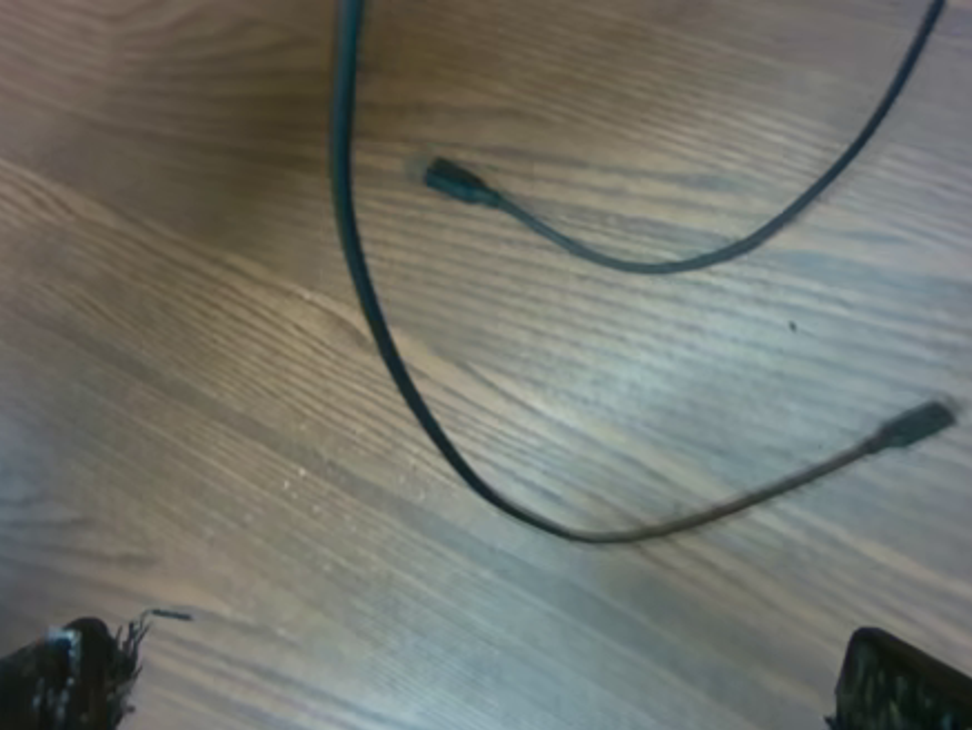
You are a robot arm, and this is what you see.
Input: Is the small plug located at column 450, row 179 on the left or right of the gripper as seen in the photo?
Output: The small plug located at column 450, row 179 lies to the gripper's left.
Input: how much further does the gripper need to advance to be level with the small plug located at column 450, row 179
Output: Ignoring sideways offset, the small plug located at column 450, row 179 is ahead of the fingertips along the gripper's pointing direction by 289 mm.
